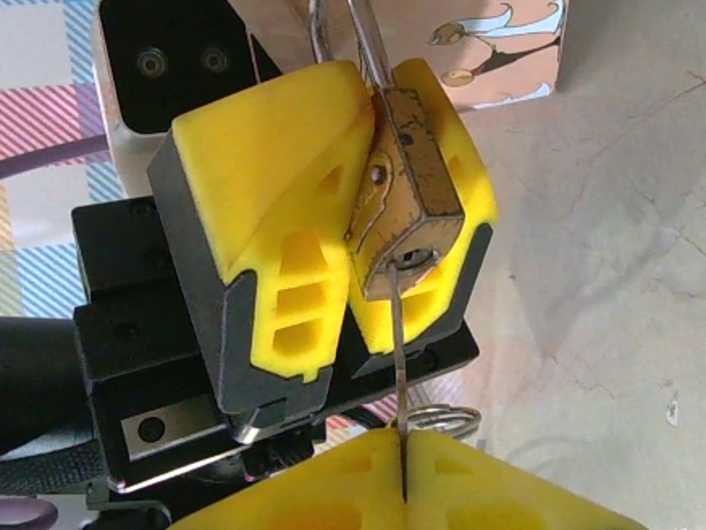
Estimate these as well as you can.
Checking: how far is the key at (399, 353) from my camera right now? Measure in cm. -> 12.9 cm
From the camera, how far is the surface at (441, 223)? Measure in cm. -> 9.8 cm
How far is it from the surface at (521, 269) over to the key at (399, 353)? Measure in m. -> 0.183 m
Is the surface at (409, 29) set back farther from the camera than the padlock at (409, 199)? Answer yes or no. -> Yes
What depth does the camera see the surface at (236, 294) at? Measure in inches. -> 4.4 in
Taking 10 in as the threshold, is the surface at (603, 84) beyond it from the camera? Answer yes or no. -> No
